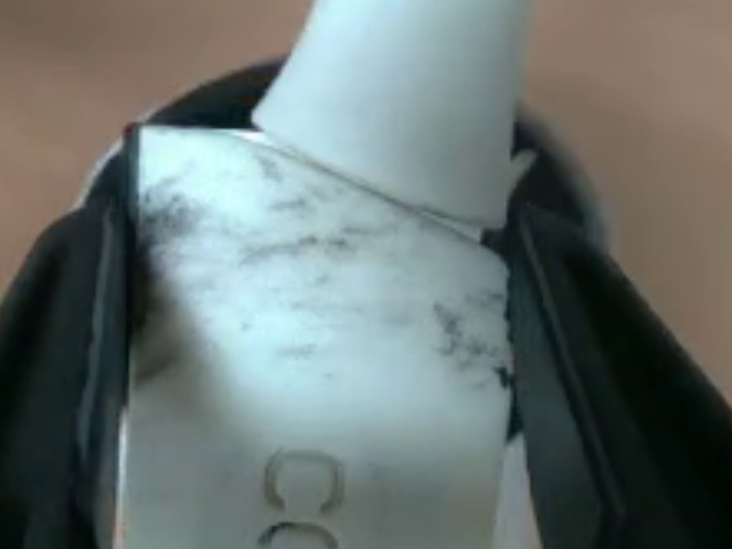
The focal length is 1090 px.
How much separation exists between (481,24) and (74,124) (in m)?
0.511

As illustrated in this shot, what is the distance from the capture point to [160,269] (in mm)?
123

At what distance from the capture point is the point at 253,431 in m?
0.126

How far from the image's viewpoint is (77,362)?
0.098m

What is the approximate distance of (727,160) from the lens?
58.8 cm

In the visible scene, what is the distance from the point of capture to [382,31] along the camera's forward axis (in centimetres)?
11.9

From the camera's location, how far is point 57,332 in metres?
0.103

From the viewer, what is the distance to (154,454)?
0.127m

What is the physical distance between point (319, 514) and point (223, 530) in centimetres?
1.2

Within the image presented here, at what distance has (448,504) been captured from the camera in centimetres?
13.0

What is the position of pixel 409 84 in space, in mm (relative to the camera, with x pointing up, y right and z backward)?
(21, 4, -120)

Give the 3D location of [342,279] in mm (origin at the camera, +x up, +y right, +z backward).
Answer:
(0, -3, -124)

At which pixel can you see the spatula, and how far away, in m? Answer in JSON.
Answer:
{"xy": [339, 365], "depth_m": 0.125}

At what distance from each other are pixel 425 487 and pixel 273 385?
22mm
